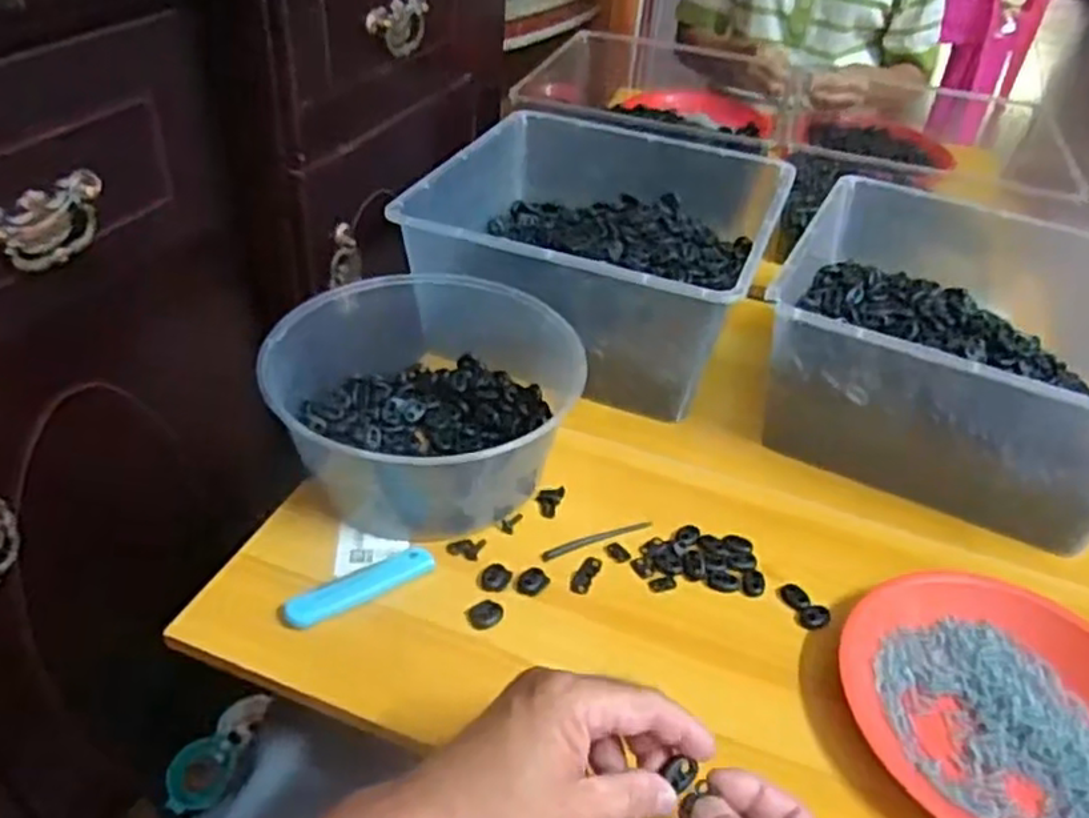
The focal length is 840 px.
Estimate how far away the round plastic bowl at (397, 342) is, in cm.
64.3
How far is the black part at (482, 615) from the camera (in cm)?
55.0
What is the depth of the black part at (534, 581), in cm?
57.2
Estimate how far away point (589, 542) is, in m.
0.605
